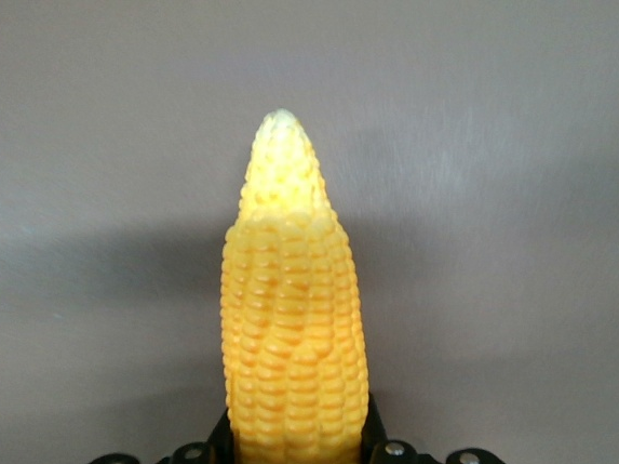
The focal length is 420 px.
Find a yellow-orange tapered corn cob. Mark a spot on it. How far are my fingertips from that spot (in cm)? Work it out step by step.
Where the fingertips would meet: pixel (304, 413), depth ≈ 16.4 cm
Yellow-orange tapered corn cob: pixel (292, 329), depth ≈ 11.8 cm
Forward = object depth − fingertip depth = 11.8 − 16.4 = -4.6 cm
Right of the fingertips ≈ 0.0 cm
Down from the fingertips ≈ -4.1 cm
Straight-line distance = √(forward² + right² + down²) = √((-4.6)² + 0.0² + (-4.1)²) = 6.2 cm
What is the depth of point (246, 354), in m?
0.120
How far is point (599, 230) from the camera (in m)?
0.153
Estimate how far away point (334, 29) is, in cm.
14.3
